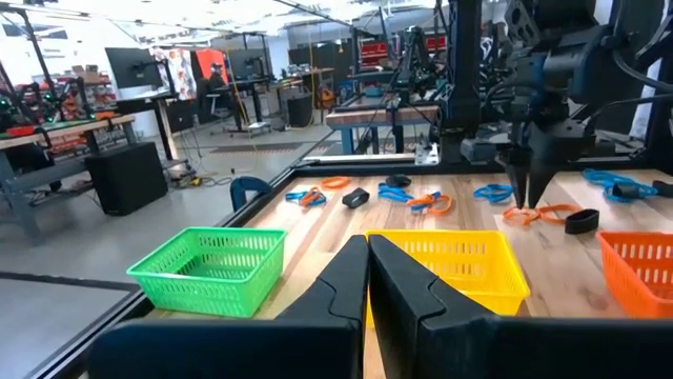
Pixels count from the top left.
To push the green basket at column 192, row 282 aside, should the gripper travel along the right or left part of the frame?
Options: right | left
left
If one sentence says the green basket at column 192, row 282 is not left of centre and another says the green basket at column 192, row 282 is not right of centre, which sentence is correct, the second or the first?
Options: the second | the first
the second
